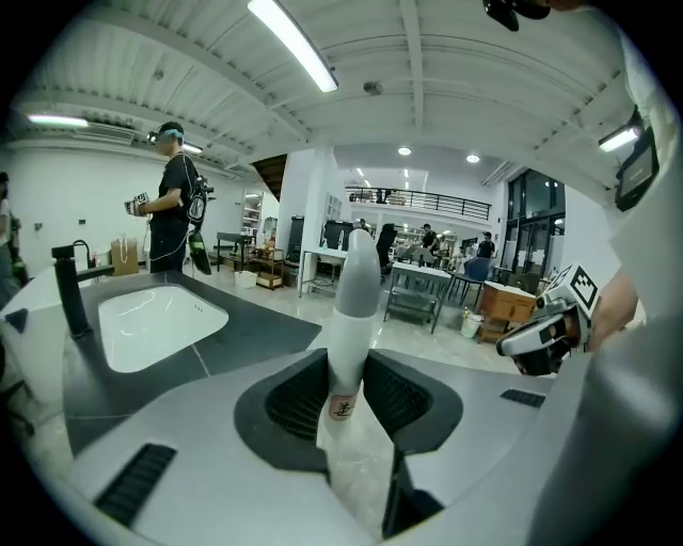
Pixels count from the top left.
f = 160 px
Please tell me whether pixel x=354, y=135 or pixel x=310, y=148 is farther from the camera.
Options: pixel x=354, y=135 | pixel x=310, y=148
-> pixel x=310, y=148
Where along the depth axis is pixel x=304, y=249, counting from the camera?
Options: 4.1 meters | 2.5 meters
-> 2.5 meters
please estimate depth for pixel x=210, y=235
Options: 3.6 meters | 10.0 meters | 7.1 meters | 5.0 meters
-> 3.6 meters
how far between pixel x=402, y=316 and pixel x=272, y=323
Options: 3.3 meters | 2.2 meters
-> 2.2 meters
